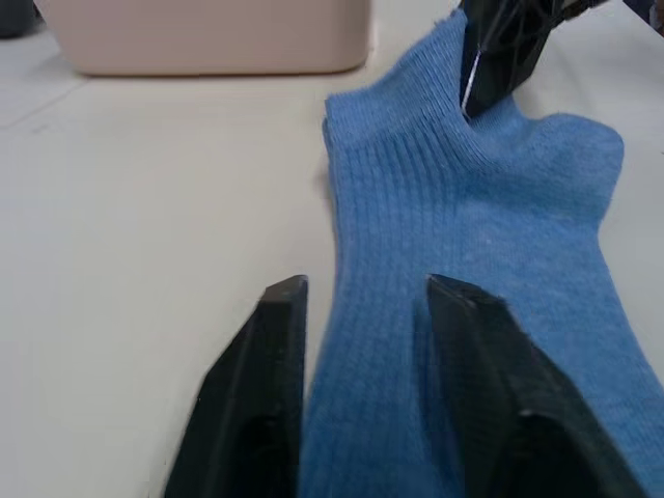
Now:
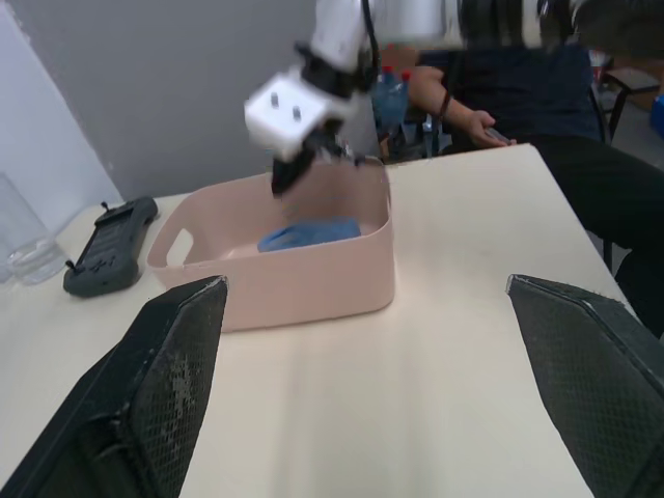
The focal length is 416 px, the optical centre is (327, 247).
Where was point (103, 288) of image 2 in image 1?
out of view
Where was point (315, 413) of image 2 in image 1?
[204, 158]
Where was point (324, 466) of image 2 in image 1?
[188, 209]
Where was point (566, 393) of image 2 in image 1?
on the gripper
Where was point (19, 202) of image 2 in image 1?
out of view
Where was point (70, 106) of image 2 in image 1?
out of view
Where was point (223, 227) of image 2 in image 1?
out of view
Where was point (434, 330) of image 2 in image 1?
hidden
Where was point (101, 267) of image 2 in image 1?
out of view
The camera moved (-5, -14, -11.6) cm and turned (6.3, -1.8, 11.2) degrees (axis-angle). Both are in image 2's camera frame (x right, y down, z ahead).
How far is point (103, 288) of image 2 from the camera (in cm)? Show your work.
Match in image 1: out of view, so can't triangulate
Estimated depth ≈ 52.4 cm
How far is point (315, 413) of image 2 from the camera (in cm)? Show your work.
Match in image 1: (204, 158)
Lens distortion: small
With the camera's turn undone = (204, 158) rotated by (-6.3, 1.8, -11.2) degrees = (209, 229)
Disparity in y = 229 - 413 = -184 px
Pixels from centre = 229 - 247 = -18 px
Depth = (focal length · move down - pixels from centre · move ahead) / disparity = (416 · (-14) - (-18) · (-11.6)) / (-184) = (-5824 - 208.8) / (-184) = -6032.8 / (-184) = 32.8 cm
